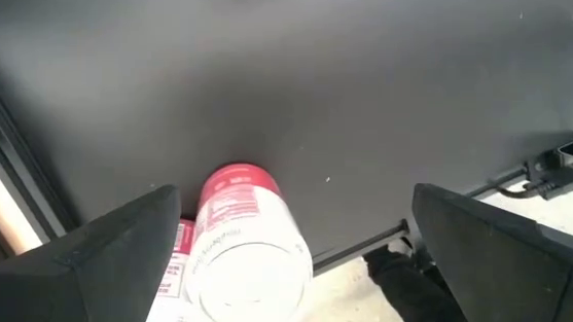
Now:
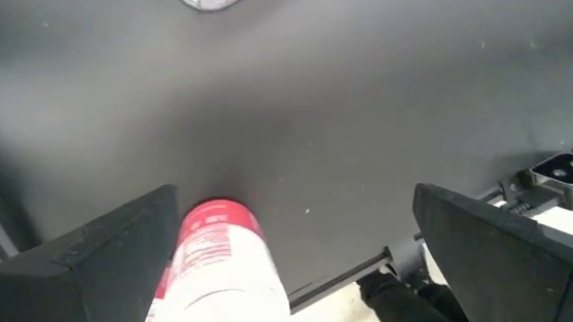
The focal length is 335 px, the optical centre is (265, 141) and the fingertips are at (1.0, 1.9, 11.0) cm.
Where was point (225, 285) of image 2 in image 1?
[251, 239]
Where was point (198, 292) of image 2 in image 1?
[225, 244]
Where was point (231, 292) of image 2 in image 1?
[258, 245]
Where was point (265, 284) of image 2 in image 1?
[290, 240]
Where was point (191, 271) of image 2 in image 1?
[218, 225]
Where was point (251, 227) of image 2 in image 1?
[273, 190]
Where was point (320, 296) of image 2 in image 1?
[338, 263]
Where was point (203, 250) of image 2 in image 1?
[229, 206]
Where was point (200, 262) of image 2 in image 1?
[227, 217]
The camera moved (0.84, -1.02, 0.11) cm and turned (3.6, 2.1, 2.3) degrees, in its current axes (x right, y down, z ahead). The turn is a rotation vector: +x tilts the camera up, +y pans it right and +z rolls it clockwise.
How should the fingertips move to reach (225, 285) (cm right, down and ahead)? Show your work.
In image 1: (251, 239)
Lens distortion: small
Corrected for the turn = (251, 239) rotated by (-3.6, -2.1, -2.3) degrees = (243, 263)
Disparity in y = 263 - 285 = -22 px
Pixels from centre = 263 - 141 = 122 px
Depth = (focal length × move down - pixels from centre × move ahead) / disparity = (335 × (-1.02) - 122 × 0.11) / (-22) = (-341.7 - 13.42) / (-22) = -355.12 / (-22) = 16.1 cm
Right of the camera = (x - centre x) × depth / focal length = (225 - 265) × 16.1 / 335 = -1.9 cm
Down from the camera = (y - centre y) × depth / focal length = (285 - 141) × 16.1 / 335 = 6.9 cm
Offset = (right, down, depth) - fingertips = (-1.9, 6.9, 16.1) - (1.0, 1.9, 11.0) = (-2.9, 5.0, 5.1) cm
Between the fingers? no
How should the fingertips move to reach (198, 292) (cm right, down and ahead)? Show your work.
In image 1: (225, 244)
Lens distortion: small
Corrected for the turn = (225, 244) rotated by (-3.6, -2.1, -2.3) degrees = (216, 270)
Disparity in y = 270 - 292 = -22 px
Pixels from centre = 270 - 141 = 129 px
Depth = (focal length × move down - pixels from centre × move ahead) / disparity = (335 × (-1.02) - 129 × 0.11) / (-22) = (-341.7 - 14.19) / (-22) = -355.89 / (-22) = 16.2 cm
Right of the camera = (x - centre x) × depth / focal length = (198 - 265) × 16.2 / 335 = -3.2 cm
Down from the camera = (y - centre y) × depth / focal length = (292 - 141) × 16.2 / 335 = 7.3 cm
Offset = (right, down, depth) - fingertips = (-3.2, 7.3, 16.2) - (1.0, 1.9, 11.0) = (-4.2, 5.4, 5.2) cm
Between the fingers? no
